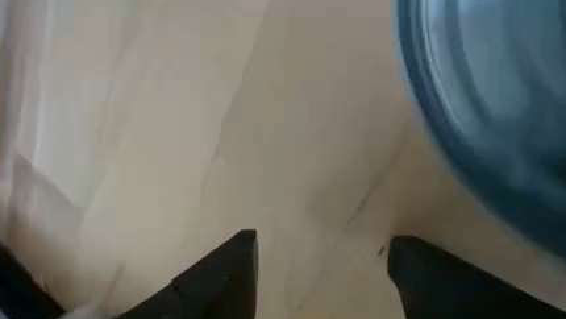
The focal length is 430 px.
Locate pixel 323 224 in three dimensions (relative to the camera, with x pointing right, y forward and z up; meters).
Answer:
(0.011, 0.119, -0.018)

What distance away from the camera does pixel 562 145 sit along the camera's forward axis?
0.09 meters

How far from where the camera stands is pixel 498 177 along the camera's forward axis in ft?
0.32

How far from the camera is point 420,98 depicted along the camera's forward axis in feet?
0.33

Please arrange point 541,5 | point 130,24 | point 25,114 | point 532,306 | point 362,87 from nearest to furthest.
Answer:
point 532,306 → point 541,5 → point 362,87 → point 130,24 → point 25,114

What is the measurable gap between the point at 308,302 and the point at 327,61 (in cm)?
7.0

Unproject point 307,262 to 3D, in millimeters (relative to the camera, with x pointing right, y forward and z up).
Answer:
(7, 123, -30)

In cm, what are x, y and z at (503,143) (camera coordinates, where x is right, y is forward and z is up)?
(4.9, 9.4, 0.4)

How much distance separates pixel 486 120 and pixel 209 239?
0.292ft

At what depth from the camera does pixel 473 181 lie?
99 millimetres

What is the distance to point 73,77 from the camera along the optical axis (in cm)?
15.4

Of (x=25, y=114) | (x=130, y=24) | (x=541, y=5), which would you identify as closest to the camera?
(x=541, y=5)

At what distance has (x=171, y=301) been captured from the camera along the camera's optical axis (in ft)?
0.22

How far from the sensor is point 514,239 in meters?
0.10

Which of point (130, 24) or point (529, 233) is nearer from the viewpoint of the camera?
point (529, 233)

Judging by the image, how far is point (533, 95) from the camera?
90 mm

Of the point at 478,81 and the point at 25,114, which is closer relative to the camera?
the point at 478,81

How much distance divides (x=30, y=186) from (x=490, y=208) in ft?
0.57

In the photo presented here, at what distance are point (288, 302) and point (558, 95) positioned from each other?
0.294 feet

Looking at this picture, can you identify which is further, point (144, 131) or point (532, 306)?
point (144, 131)

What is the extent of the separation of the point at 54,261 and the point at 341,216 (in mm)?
136

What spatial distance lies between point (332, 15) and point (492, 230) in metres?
0.07

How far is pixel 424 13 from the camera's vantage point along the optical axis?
9.6 cm
